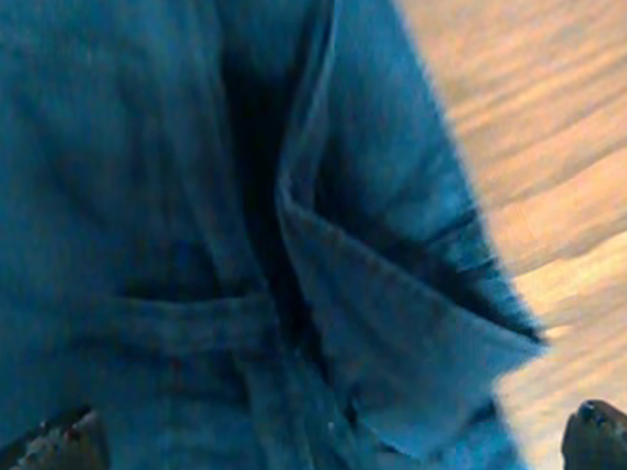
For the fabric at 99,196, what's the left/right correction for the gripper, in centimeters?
Looks like 5.7 cm left.
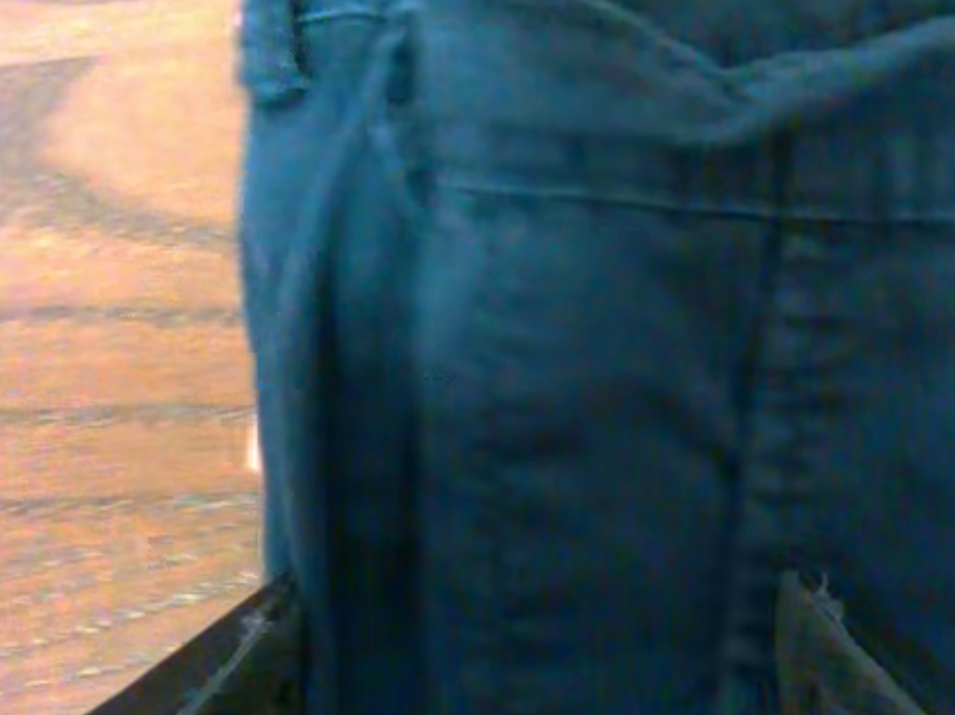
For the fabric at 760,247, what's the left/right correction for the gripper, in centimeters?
Looks like 2.7 cm right.
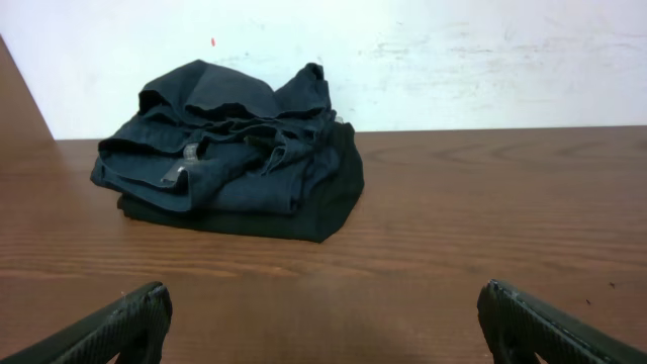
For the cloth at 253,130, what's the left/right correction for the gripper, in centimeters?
Looks like 8.4 cm left.
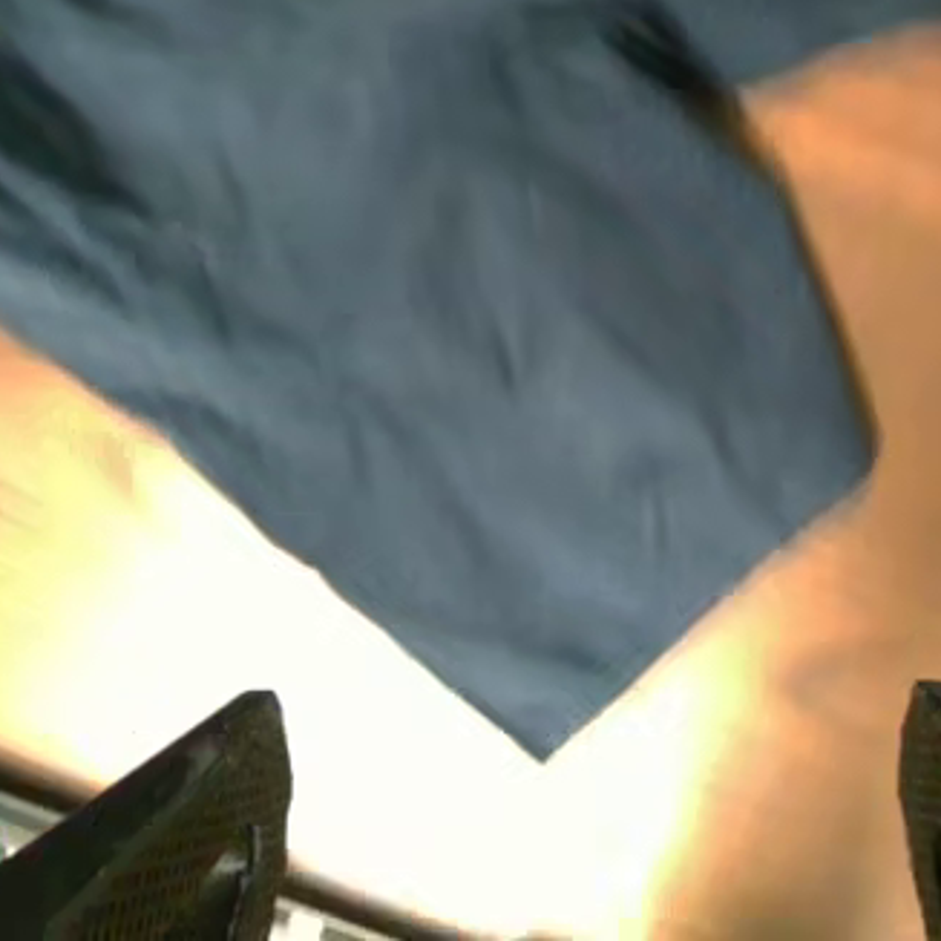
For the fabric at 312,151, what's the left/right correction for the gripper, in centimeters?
Looks like 12.5 cm left.
